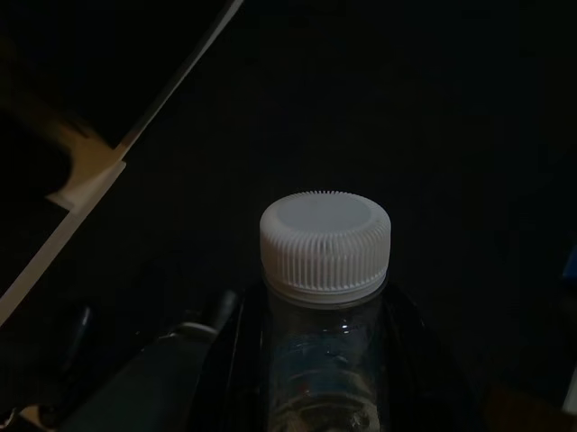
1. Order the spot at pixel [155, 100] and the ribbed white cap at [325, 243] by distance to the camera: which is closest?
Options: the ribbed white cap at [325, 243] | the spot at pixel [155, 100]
the ribbed white cap at [325, 243]
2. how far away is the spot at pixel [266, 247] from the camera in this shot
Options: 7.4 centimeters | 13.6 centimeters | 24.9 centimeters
7.4 centimeters
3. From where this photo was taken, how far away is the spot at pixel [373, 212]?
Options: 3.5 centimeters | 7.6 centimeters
7.6 centimeters
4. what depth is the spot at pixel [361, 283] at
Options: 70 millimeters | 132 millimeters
70 millimeters
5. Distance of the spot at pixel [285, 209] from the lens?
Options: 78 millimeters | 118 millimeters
78 millimeters
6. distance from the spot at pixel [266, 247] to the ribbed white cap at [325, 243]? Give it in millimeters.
13 millimeters
